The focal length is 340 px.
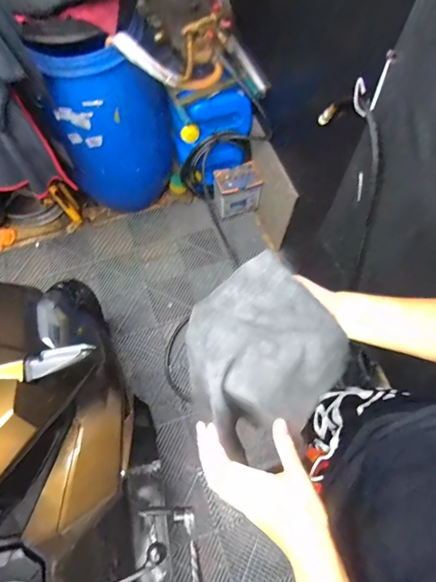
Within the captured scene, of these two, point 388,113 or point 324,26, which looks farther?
point 324,26

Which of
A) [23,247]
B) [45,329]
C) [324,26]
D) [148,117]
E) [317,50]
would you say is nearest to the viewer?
[45,329]

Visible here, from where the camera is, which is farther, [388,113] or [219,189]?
[219,189]

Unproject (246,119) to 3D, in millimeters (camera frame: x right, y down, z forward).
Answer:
(119, -705, 1413)

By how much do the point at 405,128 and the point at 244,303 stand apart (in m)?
0.532

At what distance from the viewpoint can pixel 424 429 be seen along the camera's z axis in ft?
1.406

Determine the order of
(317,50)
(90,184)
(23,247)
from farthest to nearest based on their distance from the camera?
(23,247), (90,184), (317,50)

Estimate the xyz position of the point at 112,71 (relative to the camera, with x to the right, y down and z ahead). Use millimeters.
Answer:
(-355, -734, 1147)

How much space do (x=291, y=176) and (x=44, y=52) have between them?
0.869 meters

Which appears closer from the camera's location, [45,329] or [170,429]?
[45,329]

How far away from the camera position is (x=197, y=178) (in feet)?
5.292

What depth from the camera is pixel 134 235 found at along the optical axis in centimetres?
166.7

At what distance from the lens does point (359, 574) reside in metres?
0.346

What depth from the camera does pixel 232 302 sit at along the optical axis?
0.445m

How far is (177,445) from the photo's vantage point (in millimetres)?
1118

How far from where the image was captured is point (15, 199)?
163.4 centimetres

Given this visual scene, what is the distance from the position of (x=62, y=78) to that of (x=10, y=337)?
955 millimetres

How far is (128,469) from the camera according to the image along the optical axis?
1.014 m

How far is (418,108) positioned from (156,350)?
1208 millimetres

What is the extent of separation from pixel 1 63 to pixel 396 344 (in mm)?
1041

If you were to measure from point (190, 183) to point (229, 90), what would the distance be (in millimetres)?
459

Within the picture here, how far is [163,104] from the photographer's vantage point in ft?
4.423

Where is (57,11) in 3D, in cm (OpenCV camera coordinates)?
(-45.0, -78.6, 96.3)
